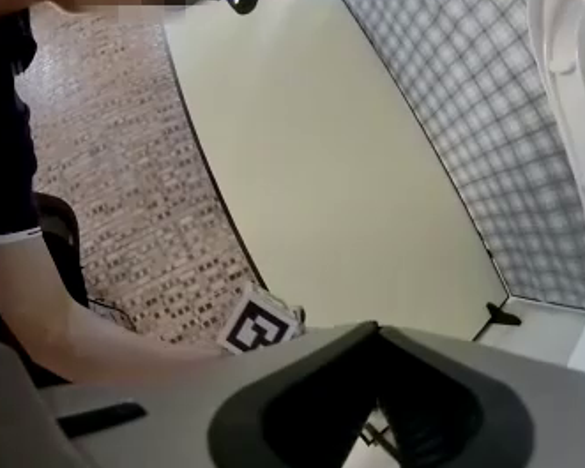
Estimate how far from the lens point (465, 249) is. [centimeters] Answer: Somewhere near 96.1 cm.
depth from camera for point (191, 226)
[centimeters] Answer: I'd estimate 239.2 cm.
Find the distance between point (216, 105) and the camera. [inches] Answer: Depth: 35.2 in.
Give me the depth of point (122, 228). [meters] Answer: I'd estimate 2.359 m.
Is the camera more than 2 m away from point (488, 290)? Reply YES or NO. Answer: NO.
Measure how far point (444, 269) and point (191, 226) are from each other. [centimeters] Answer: approx 207.4 cm
